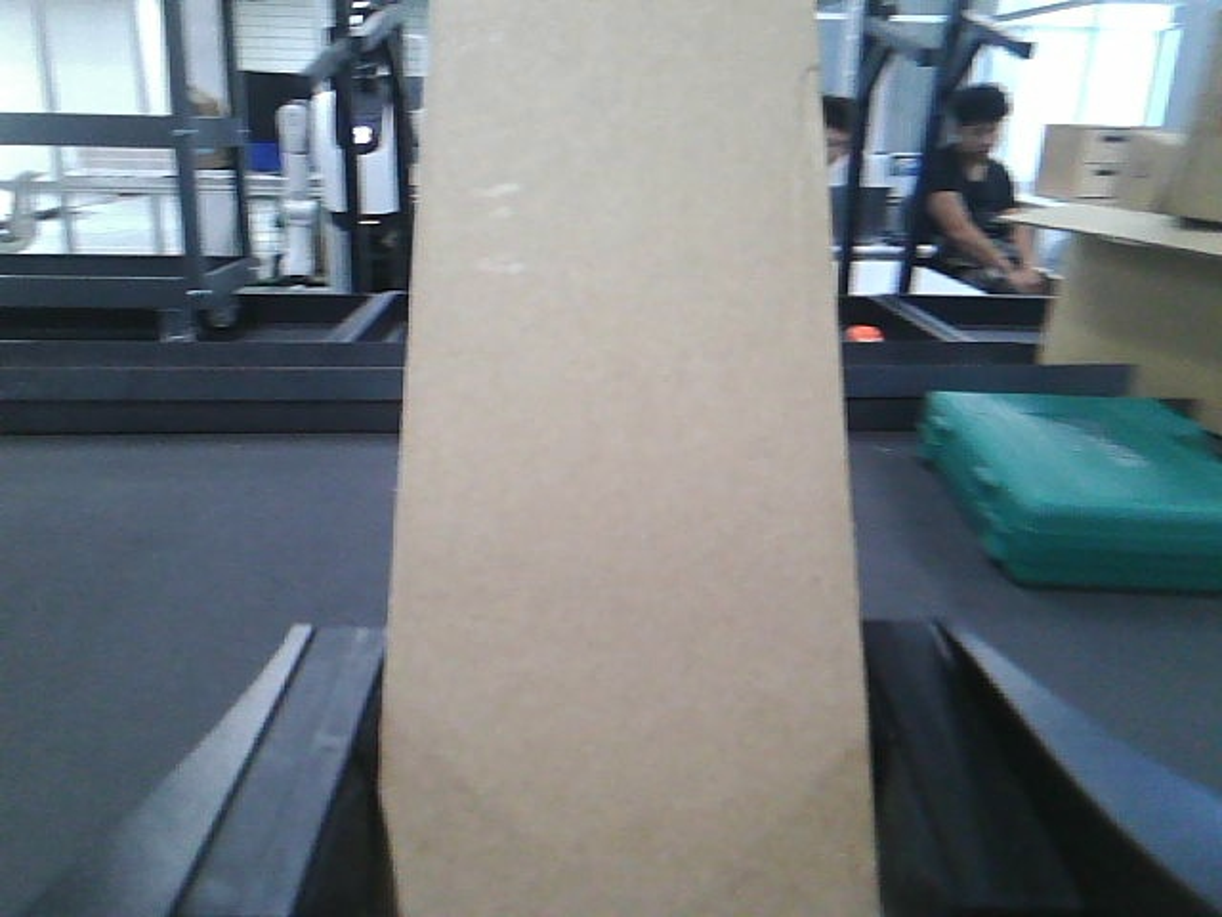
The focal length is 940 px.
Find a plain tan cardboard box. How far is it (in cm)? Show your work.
Location: (621, 480)
Opposite edges: (400, 458), (846, 458)
Span in the image = 846 - 400 = 446 px
Physical span ≈ 4.4 cm
Distance = focal length · physical span / span in the image = 940 · 4.4 / 446 = 9.3 cm
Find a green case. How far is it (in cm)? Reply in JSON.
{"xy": [1079, 488], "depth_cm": 78.7}
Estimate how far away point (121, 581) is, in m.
0.751
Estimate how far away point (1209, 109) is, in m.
1.056
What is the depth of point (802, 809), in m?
0.086
